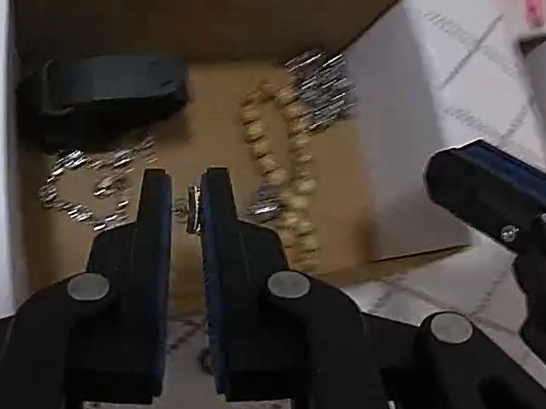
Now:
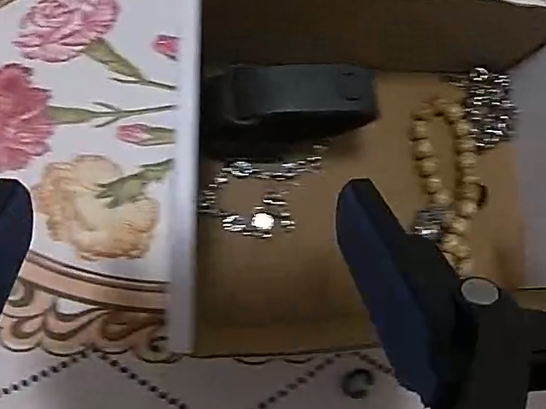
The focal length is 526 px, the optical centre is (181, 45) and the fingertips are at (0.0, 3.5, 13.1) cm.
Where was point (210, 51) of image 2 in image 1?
[27, 50]
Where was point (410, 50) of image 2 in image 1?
[234, 38]
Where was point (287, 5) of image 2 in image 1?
[102, 3]
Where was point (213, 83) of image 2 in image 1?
[31, 79]
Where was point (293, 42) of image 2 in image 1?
[111, 36]
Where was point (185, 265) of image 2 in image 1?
[3, 252]
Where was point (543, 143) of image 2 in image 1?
[380, 120]
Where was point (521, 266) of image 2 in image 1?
[374, 236]
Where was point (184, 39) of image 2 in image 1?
out of view
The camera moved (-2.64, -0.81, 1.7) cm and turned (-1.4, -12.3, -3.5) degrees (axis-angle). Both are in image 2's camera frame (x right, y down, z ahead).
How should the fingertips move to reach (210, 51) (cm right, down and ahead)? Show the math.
Same point in image 1: (27, 50)
Lens distortion: too large to triangulate
Estimated depth ≈ 21.2 cm
Right of the camera = (x - centre x) * depth / focal length = (210 - 181) * 21.2 / 526 = 1.2 cm
Down from the camera = (y - centre y) * depth / focal length = (51 - 45) * 21.2 / 526 = 0.2 cm
From the fingertips = (right, down, depth) - fingertips = (1.2, 0.2, 21.2) - (0.0, 3.5, 13.1) = (1.2, -3.3, 8.1) cm
Would closing now pinch that exact spot? no
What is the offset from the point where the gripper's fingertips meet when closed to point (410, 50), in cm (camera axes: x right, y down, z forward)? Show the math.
Same point in image 1: (234, 38)
Lens distortion: too large to triangulate
Estimated depth ≈ 21.9 cm
Right of the camera ≈ 10.2 cm
Down from the camera ≈ 0.2 cm
From the fingertips = (right, down, depth) - fingertips = (10.2, 0.2, 21.9) - (0.0, 3.5, 13.1) = (10.2, -3.3, 8.8) cm
Would closing now pinch that exact spot? no
